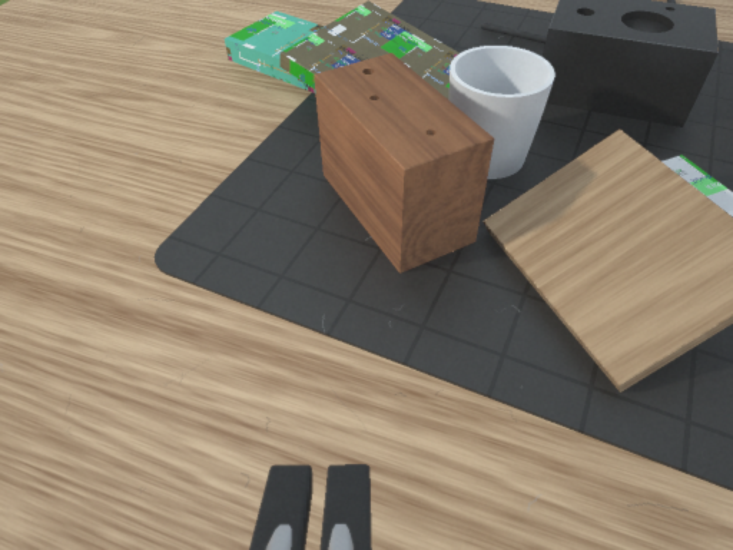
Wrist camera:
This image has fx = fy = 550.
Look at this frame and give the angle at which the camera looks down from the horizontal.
48 deg
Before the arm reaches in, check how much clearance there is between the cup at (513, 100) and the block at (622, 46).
4.6 centimeters
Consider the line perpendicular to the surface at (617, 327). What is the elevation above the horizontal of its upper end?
64 deg
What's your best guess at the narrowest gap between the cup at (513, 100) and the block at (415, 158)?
2.2 centimeters
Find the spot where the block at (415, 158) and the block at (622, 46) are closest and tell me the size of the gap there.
11.5 centimeters
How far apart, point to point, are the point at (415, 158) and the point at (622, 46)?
19.2 centimeters
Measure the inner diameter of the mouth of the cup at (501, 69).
5.1 centimeters
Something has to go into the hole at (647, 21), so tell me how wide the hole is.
3.2 centimeters
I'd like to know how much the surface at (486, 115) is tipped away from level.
86 deg
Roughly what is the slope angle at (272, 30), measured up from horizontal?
0 deg
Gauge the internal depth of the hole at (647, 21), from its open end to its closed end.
0.5 centimeters
